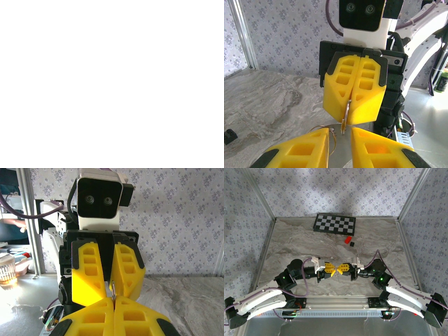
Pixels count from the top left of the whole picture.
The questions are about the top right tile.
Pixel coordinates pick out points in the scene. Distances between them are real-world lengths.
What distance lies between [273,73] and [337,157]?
583mm

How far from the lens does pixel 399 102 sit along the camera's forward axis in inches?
15.67

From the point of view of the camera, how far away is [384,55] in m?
0.158

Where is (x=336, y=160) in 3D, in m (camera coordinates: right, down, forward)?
(-0.002, 0.202, 0.361)

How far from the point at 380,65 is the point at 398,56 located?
4.7 cm

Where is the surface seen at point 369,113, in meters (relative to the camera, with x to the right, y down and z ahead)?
(0.024, 0.023, 0.106)

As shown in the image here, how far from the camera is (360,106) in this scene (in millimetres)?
95

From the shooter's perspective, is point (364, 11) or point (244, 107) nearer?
point (364, 11)

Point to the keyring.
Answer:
(345, 118)

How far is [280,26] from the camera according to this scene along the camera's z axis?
72.0cm

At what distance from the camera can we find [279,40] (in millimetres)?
761

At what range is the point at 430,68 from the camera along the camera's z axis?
0.666 meters

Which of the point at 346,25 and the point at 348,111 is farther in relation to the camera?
the point at 346,25

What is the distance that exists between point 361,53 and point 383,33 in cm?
3.5

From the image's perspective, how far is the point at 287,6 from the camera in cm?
66.3

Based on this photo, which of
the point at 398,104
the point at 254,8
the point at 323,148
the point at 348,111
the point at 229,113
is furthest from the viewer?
the point at 254,8

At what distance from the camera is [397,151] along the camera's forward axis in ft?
0.201

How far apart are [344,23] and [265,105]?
1.667ft
